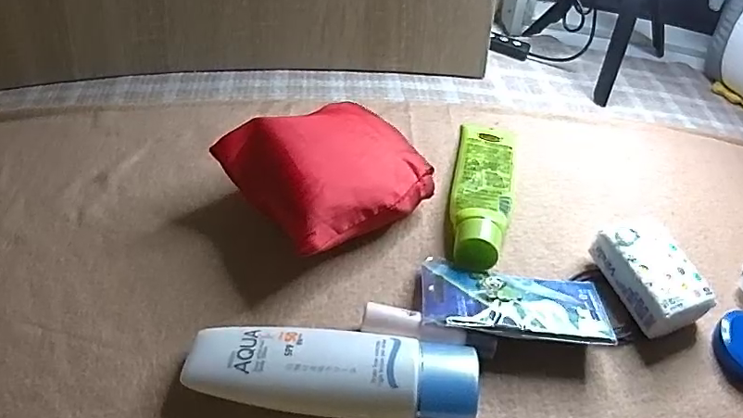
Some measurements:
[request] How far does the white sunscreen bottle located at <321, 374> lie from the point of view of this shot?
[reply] 26.7 centimeters.
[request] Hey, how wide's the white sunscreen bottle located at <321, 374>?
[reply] 4.3 centimeters.
